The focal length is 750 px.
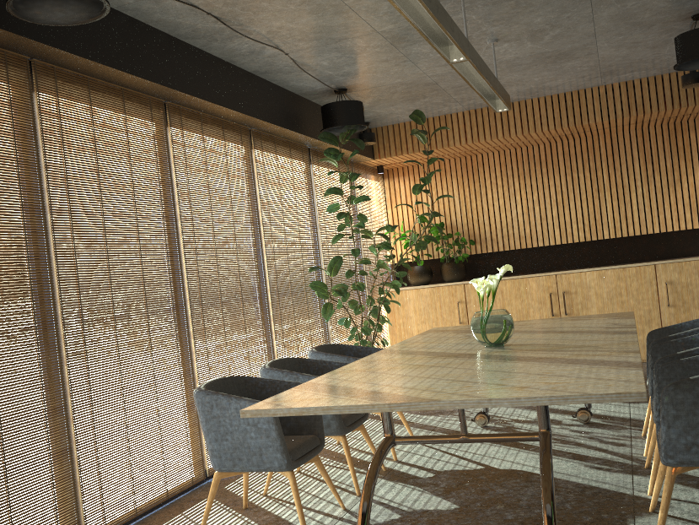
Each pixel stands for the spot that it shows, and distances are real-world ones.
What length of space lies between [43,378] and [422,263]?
23.1ft

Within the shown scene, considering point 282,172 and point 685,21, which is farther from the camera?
point 282,172

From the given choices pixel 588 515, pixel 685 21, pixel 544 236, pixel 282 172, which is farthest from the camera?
pixel 544 236

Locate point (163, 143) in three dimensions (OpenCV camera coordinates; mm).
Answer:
(-1473, -936, 5912)

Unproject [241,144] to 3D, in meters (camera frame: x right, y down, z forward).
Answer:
(-1.03, -1.12, 7.17)

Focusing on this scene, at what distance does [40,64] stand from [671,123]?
8202mm

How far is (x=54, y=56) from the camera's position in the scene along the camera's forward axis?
15.2 feet

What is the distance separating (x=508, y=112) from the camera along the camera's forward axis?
31.6 ft

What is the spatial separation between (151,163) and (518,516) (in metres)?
3.63

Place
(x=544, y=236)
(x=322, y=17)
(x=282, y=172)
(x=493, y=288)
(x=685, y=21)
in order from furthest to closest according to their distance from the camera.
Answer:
(x=544, y=236), (x=282, y=172), (x=685, y=21), (x=322, y=17), (x=493, y=288)

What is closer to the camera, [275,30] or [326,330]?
[275,30]

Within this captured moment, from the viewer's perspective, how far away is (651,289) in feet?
31.5

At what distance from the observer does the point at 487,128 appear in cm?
973

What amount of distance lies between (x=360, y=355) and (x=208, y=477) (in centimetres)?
167

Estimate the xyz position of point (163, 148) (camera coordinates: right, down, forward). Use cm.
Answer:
(-147, -90, 592)

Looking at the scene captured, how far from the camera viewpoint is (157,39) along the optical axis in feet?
18.2

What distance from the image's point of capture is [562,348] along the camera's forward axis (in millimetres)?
4590

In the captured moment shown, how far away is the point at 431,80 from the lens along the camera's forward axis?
8044mm

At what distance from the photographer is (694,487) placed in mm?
4555

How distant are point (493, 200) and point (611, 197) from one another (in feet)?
5.28

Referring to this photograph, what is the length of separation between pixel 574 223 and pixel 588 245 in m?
0.41

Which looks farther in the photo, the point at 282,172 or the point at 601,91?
the point at 601,91

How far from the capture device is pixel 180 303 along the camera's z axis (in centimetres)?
598
